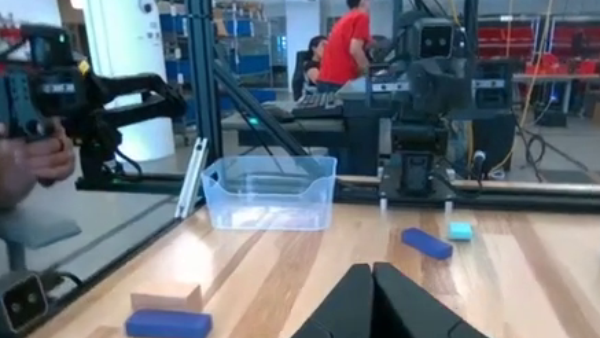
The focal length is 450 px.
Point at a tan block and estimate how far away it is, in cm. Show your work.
Pixel: (169, 296)
Edge pixels: (131, 295), (202, 298)
Span in the image = √((202 − 131)² + (298 − 295)²) = 71 px
Actual span ≈ 6.7 cm
Distance from the camera = focal length × actual span / span in the image = 450 × 6.7 / 71 = 42.5 cm
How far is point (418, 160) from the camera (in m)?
0.737
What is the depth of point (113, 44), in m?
2.836
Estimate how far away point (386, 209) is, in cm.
74.0
